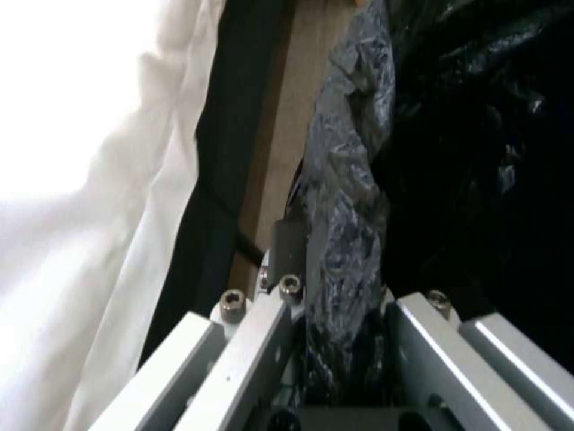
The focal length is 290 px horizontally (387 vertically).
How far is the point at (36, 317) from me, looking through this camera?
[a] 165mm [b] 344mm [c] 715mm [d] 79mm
[a]
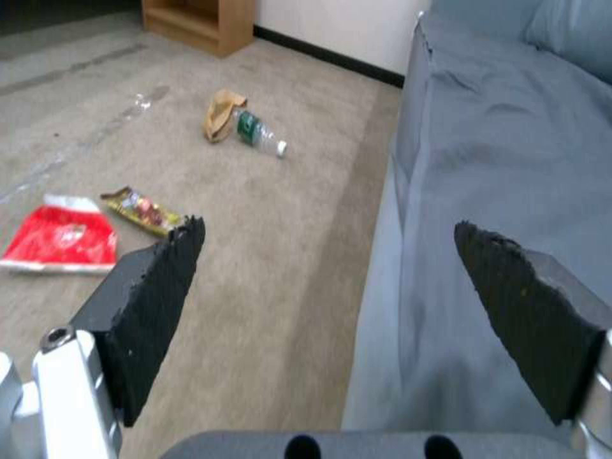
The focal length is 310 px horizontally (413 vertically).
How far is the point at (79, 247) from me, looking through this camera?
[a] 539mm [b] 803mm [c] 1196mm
[a]
